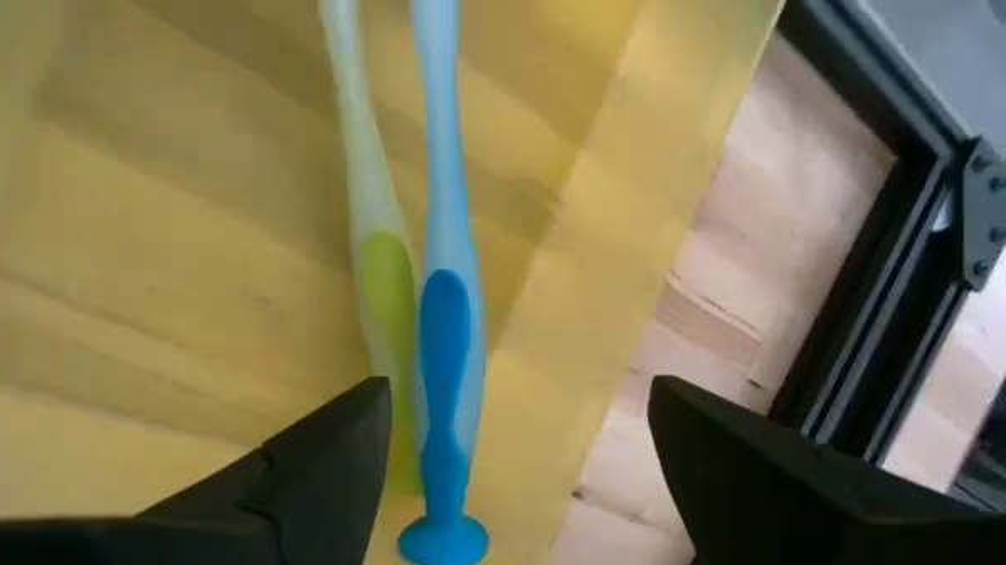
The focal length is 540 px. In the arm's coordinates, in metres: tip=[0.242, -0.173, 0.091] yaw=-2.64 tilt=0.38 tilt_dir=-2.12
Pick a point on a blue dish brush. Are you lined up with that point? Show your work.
Blue dish brush: pixel (441, 337)
Where the gripper would land: (444, 331)
Gap right in the picture ≈ -0.001 m
Gap up in the picture ≈ -0.002 m
Picture right, in the arm's axes = (cos(yaw), sin(yaw)) = (cos(-2.64), sin(-2.64)) = (-0.877, -0.481)
Picture up, in the arm's axes = (-sin(yaw), cos(yaw)) = (0.481, -0.877)
Move = gap right · picture right + gap up · picture up = -0.001 · (-0.877, -0.481) + (-0.002) · (0.481, -0.877) = (0.000, 0.002) m
Goal = tip + move = (0.242, -0.173) + (0.000, 0.002) = (0.242, -0.171) m
Length of the move = √(0.000² + 0.002²) = 0.002 m
Lined up (within 0.02 m)? 0.002 < 0.02, so yes
